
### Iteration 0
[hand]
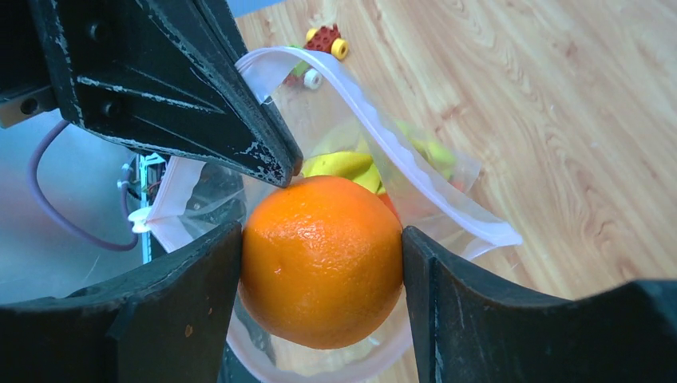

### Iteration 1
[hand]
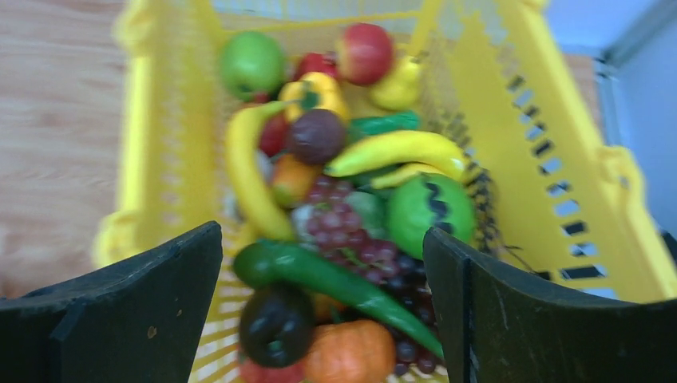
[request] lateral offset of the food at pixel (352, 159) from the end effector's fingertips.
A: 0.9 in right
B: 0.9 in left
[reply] A
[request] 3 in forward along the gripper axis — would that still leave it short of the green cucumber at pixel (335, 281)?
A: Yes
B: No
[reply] B
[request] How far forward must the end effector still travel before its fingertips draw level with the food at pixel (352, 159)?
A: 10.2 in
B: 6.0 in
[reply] B
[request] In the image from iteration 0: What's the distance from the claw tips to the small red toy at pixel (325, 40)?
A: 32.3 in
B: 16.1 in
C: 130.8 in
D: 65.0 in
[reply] B
